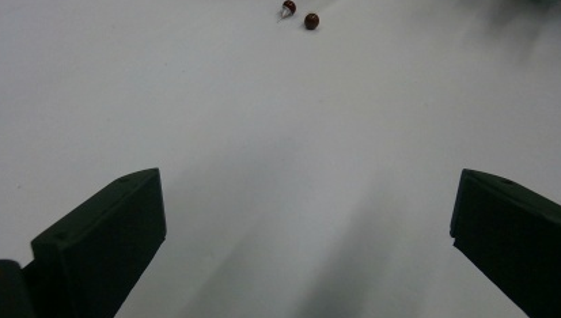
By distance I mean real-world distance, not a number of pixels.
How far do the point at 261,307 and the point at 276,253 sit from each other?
0.076 feet

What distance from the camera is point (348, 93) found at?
195 mm

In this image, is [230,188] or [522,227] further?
[230,188]

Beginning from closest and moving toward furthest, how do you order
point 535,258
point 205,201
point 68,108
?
point 535,258 → point 205,201 → point 68,108

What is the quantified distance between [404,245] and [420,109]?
9.6 cm

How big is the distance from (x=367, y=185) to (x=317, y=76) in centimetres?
8.6

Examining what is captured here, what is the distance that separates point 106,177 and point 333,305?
124 millimetres

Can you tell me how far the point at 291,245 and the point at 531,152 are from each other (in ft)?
0.523

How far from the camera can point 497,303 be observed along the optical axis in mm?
127

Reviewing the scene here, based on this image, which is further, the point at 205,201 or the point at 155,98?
the point at 155,98

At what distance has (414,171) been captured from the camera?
163 mm

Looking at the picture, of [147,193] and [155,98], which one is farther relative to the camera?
[155,98]

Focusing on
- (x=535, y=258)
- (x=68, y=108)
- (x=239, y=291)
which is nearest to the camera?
(x=535, y=258)

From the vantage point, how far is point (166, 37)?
0.214 meters

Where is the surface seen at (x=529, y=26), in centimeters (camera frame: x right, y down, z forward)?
(22.2, -11.8, 26.1)

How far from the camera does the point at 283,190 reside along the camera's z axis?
0.494 ft

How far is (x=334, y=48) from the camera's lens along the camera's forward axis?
0.724 feet

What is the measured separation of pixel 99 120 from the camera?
168 millimetres

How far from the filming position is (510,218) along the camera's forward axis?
6.9 cm

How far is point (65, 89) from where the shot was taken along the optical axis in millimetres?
179

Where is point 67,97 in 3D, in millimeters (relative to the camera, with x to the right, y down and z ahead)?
(-128, -37, 176)

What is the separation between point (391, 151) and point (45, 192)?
0.181m

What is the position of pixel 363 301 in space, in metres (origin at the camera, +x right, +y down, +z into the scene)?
(0.035, 0.060, 0.124)
